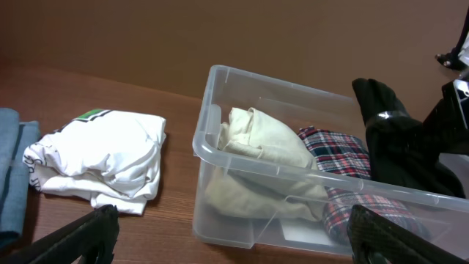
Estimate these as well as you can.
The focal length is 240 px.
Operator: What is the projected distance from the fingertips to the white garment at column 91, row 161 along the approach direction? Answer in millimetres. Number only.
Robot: 161
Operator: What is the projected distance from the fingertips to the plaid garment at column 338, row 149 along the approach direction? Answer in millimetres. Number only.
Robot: 278
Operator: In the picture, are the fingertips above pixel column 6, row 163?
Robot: no
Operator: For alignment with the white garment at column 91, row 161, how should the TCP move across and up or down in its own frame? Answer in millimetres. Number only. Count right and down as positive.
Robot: (-167, 80)
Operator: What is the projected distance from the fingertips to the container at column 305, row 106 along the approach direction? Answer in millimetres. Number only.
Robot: 360
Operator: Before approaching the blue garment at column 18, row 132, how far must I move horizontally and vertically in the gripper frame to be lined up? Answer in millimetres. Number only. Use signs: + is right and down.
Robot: (-282, 63)
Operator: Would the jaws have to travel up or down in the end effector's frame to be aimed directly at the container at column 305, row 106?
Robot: down
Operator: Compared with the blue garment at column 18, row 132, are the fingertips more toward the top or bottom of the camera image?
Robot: bottom
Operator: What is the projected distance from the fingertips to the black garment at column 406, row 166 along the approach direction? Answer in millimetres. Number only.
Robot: 196
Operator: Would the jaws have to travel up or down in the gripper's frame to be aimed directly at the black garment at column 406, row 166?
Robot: down
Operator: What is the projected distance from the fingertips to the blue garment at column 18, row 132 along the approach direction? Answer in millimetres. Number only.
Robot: 204
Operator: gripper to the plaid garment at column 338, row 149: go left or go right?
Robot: right
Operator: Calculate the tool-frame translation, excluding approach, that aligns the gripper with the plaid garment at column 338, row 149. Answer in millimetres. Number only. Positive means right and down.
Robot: (175, 131)
